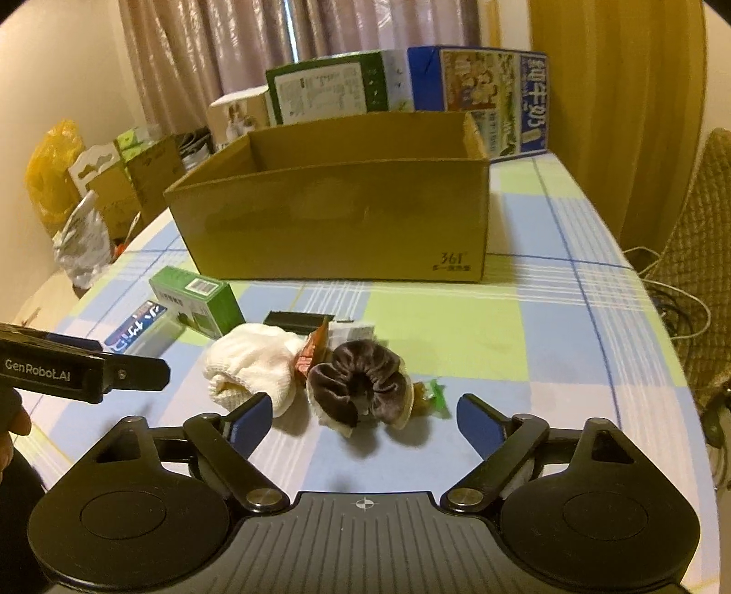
Measured from the camera, pixel (526,59) is 47.1 centimeters away.
Judging by eye, pixel (289,72) is 47.0 centimeters from the camera.
Along the camera's viewing axis, pixel (224,245) is 35.7 centimeters out.
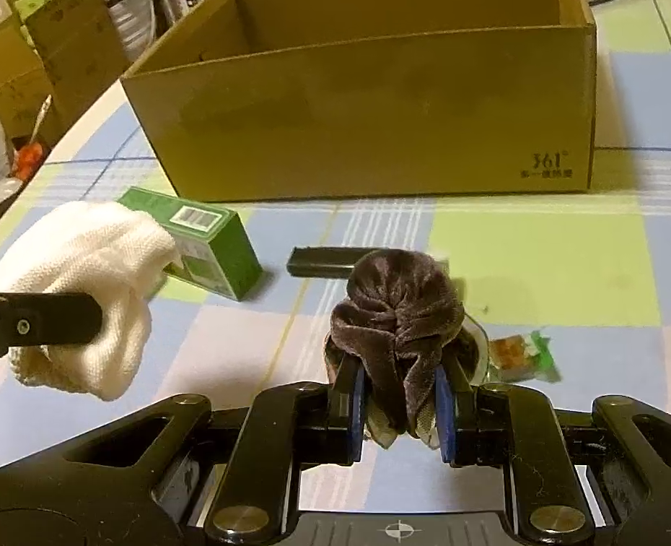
Measured from the camera, pixel (307,174) is 39.8 centimeters away.
Judging by eye, pixel (527,327) is 29.3 centimeters from the camera.
Along the camera's viewing axis, pixel (47,37) is 112.3 centimeters out.
